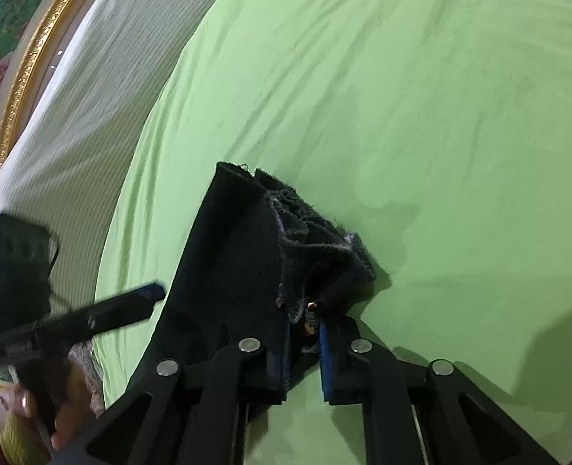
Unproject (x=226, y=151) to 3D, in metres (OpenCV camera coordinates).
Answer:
(-0.059, -0.079, 0.249)

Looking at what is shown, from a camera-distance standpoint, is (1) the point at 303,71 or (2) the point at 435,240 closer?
(2) the point at 435,240

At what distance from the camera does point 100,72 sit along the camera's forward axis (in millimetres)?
387

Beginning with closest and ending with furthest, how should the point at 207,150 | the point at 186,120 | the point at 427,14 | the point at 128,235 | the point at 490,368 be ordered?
the point at 490,368
the point at 427,14
the point at 207,150
the point at 186,120
the point at 128,235

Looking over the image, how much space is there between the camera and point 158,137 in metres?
0.42

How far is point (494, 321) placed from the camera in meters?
0.09

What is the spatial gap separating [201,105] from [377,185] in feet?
0.94

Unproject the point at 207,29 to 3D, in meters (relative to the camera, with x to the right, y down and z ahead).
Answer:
(-0.159, -0.389, 0.388)

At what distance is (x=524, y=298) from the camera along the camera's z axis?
0.261 feet

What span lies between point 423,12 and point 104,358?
34.14 inches

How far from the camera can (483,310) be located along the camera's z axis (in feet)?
0.31

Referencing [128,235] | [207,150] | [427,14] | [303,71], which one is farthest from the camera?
[128,235]

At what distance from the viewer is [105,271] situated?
0.53 m

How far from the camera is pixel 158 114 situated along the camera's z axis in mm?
444

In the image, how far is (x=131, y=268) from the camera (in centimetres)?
41.5

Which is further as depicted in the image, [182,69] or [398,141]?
[182,69]

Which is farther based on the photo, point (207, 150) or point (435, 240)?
point (207, 150)

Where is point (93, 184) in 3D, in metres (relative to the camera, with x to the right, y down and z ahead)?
(-0.454, -0.108, 0.499)

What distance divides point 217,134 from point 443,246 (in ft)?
0.80

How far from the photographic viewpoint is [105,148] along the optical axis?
477 mm

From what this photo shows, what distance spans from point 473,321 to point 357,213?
0.09m

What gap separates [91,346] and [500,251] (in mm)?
971

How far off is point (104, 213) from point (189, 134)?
0.39 meters
